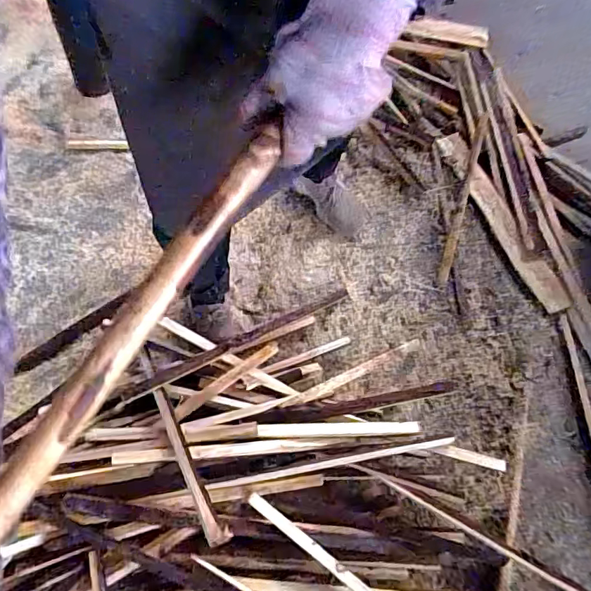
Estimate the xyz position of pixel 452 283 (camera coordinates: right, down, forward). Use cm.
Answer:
(32.9, -2.5, 103.0)

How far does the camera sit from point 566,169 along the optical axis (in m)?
1.269

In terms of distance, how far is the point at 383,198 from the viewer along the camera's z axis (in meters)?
1.126

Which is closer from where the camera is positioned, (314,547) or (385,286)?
(314,547)

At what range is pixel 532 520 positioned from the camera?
833mm

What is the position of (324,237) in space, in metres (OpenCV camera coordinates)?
(0.062, -0.125, 1.045)

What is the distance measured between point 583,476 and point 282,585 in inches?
23.08

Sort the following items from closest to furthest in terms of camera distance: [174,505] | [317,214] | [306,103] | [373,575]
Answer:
1. [306,103]
2. [174,505]
3. [373,575]
4. [317,214]

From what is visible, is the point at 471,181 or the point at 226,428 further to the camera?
the point at 471,181

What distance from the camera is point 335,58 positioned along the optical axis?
0.315 metres

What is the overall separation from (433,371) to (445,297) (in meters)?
0.170

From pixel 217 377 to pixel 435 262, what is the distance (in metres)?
0.542

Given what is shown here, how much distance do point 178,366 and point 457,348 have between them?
0.547 m

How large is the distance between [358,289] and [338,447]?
0.351 metres

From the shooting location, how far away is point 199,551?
0.689 m

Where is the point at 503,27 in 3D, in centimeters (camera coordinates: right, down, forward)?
(60.3, -77.9, 144.0)

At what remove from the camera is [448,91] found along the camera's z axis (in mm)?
1315

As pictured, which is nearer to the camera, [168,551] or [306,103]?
[306,103]

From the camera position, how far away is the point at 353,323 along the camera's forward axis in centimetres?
95.5

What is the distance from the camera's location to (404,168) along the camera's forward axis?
3.858ft

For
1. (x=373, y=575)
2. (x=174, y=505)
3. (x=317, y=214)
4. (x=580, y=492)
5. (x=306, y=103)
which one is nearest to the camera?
(x=306, y=103)

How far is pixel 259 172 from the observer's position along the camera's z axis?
35.0 cm

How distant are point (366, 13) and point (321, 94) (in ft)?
0.178
